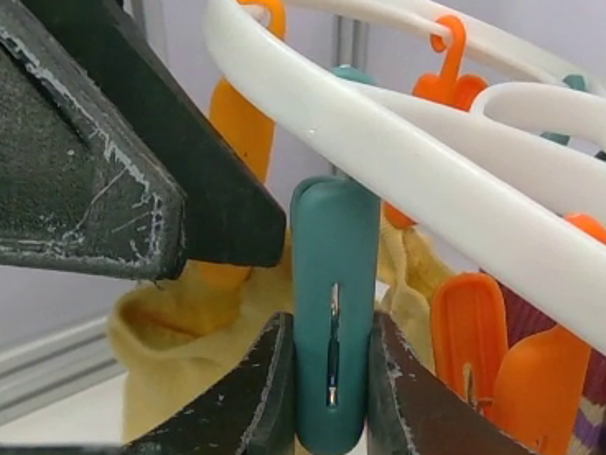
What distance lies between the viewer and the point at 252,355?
0.371ft

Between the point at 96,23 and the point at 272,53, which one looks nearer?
the point at 272,53

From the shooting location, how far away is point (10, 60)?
0.094 meters

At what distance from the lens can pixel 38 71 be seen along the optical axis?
0.093 m

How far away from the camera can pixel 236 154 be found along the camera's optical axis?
0.147 meters

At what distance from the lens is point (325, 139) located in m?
0.103

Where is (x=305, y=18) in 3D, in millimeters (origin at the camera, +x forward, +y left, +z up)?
(750, -4, 240)

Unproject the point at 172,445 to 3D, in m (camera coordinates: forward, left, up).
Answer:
(0.076, 0.015, -0.026)

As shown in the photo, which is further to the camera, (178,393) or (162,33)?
(162,33)

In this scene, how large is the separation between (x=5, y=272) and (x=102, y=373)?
17.6cm

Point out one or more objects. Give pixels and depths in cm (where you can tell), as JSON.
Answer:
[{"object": "hanger", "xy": [517, 193]}, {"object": "teal clip", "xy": [333, 228], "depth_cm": 11.4}, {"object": "yellow sock", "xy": [180, 327], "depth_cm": 15.7}]

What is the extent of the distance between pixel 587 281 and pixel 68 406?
2.018 feet

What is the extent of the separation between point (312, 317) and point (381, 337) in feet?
0.045

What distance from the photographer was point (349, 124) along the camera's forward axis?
0.329 feet

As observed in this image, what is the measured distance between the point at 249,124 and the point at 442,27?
0.290 ft

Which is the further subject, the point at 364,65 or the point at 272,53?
the point at 364,65

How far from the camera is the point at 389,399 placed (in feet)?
0.304

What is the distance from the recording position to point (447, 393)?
0.312ft
